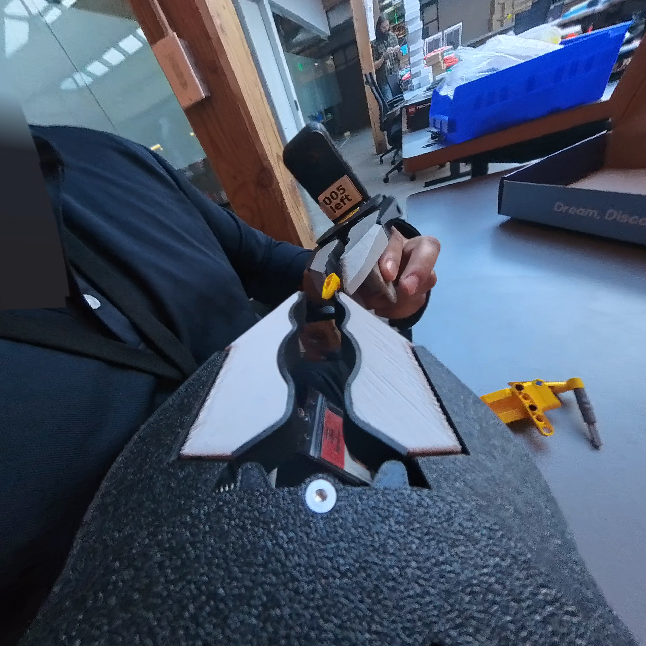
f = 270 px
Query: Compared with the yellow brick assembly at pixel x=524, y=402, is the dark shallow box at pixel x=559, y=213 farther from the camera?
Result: yes
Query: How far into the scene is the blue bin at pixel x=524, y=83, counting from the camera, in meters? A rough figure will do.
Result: about 0.52m
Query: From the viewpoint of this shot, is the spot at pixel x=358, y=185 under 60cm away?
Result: yes
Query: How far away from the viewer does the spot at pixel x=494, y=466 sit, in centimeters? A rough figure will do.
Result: about 6cm
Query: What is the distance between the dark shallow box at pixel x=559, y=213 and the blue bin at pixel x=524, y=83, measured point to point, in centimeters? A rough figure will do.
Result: about 35cm
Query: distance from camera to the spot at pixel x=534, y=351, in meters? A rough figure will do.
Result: about 0.26m
